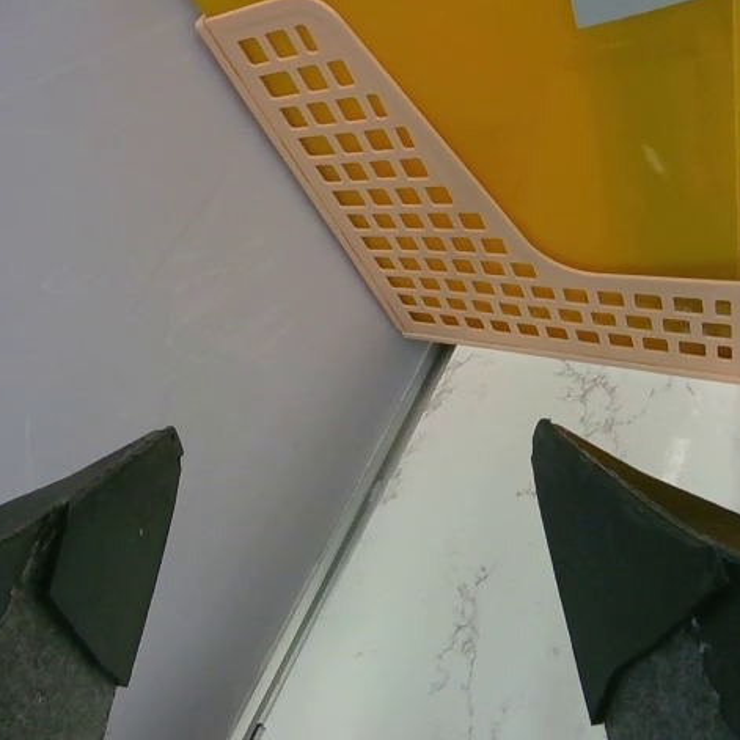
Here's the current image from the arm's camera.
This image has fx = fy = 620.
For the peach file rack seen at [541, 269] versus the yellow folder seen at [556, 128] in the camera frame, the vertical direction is down.
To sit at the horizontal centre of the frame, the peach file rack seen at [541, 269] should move left.
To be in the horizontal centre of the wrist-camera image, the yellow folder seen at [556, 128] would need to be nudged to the left.
